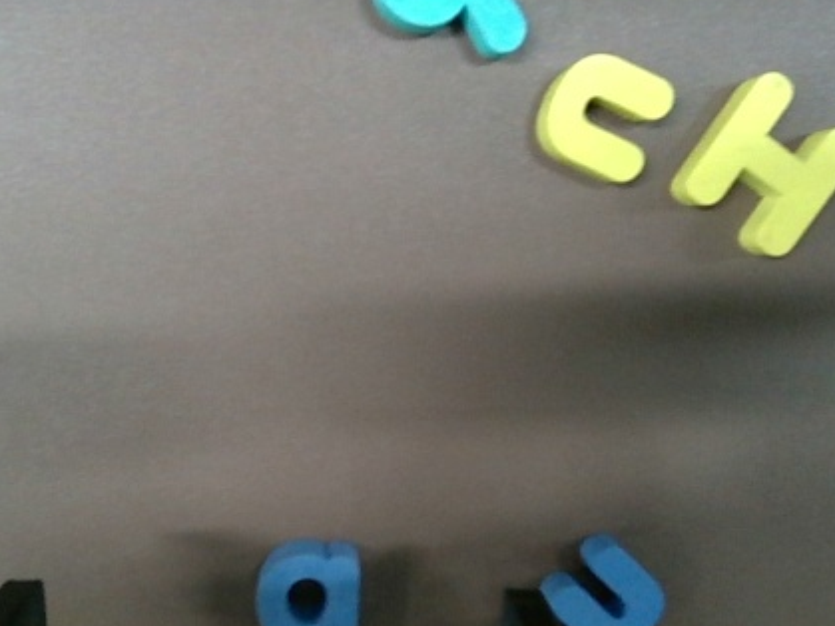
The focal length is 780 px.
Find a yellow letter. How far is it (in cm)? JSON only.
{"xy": [616, 84], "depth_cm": 16.3}
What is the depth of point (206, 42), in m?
0.17
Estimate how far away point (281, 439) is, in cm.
18.0
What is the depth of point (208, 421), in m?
0.18
